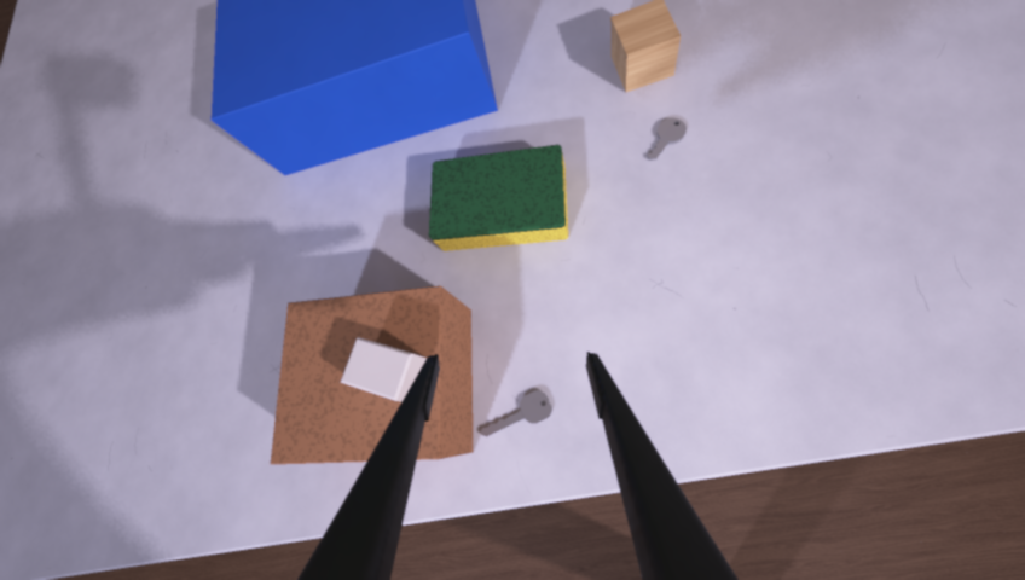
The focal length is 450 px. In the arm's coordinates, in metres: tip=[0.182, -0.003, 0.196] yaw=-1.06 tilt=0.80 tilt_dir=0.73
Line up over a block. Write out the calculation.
Block: at (381, 369)
Going straight down, the gripper lands at: (559, 389)
Gap right in the picture ≈ -0.091 m
Gap up in the picture ≈ 0.007 m
Picture right, in the arm's axes = (cos(yaw), sin(yaw)) = (cos(-1.06), sin(-1.06)) = (0.489, -0.872)
Picture up, in the arm's axes = (-sin(yaw), cos(yaw)) = (0.872, 0.489)
Move = gap right × picture right + gap up × picture up = -0.091 × (0.489, -0.872) + 0.007 × (0.872, 0.489) = (-0.038, 0.083) m
Goal = tip + move = (0.182, -0.003) + (-0.038, 0.083) = (0.144, 0.080) m
Length of the move = √((-0.038)² + 0.083²) = 0.091 m
Lined up before the move (within 0.02 m)? 0.091 ≥ 0.02, so no
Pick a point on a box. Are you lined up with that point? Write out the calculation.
Box: at (355, 415)
Going straight down, the gripper lands at: (559, 389)
Gap right in the picture ≈ -0.119 m
Gap up in the picture ≈ -0.017 m
Picture right, in the arm's axes = (cos(yaw), sin(yaw)) = (cos(-1.06), sin(-1.06)) = (0.489, -0.872)
Picture up, in the arm's axes = (-sin(yaw), cos(yaw)) = (0.872, 0.489)
Move = gap right × picture right + gap up × picture up = -0.119 × (0.489, -0.872) + (-0.017) × (0.872, 0.489) = (-0.073, 0.095) m
Goal = tip + move = (0.182, -0.003) + (-0.073, 0.095) = (0.109, 0.092) m
Length of the move = √((-0.073)² + 0.095²) = 0.120 m
Lined up (within 0.02 m)? 0.120 ≥ 0.02, so no
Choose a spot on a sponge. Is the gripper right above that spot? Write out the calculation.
Sponge: at (499, 199)
Going straight down, the gripper lands at: (559, 389)
Gap right in the picture ≈ -0.036 m
Gap up in the picture ≈ 0.140 m
Picture right, in the arm's axes = (cos(yaw), sin(yaw)) = (cos(-1.06), sin(-1.06)) = (0.489, -0.872)
Picture up, in the arm's axes = (-sin(yaw), cos(yaw)) = (0.872, 0.489)
Move = gap right × picture right + gap up × picture up = -0.036 × (0.489, -0.872) + 0.140 × (0.872, 0.489) = (0.104, 0.100) m
Goal = tip + move = (0.182, -0.003) + (0.104, 0.100) = (0.286, 0.097) m
Length of the move = √(0.104² + 0.100²) = 0.144 m
Lined up (within 0.02 m)? 0.144 ≥ 0.02, so no
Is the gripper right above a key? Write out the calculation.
Key: at (526, 412)
Going straight down, the gripper lands at: (559, 389)
Gap right in the picture ≈ -0.024 m
Gap up in the picture ≈ -0.016 m
Picture right, in the arm's axes = (cos(yaw), sin(yaw)) = (cos(-1.06), sin(-1.06)) = (0.489, -0.872)
Picture up, in the arm's axes = (-sin(yaw), cos(yaw)) = (0.872, 0.489)
Move = gap right × picture right + gap up × picture up = -0.024 × (0.489, -0.872) + (-0.016) × (0.872, 0.489) = (-0.026, 0.013) m
Goal = tip + move = (0.182, -0.003) + (-0.026, 0.013) = (0.156, 0.010) m
Length of the move = √((-0.026)² + 0.013²) = 0.029 m
Lined up (within 0.02 m)? 0.029 ≥ 0.02, so no
